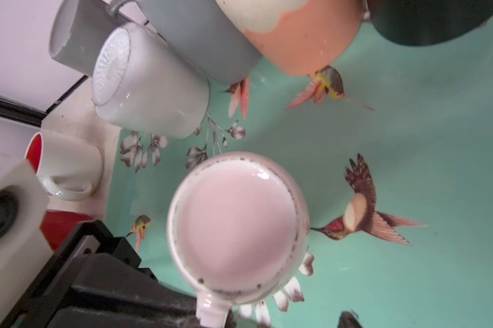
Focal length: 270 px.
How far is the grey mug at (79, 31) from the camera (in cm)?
27.4
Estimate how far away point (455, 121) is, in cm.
16.5
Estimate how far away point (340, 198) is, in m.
0.199
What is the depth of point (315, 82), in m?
0.228
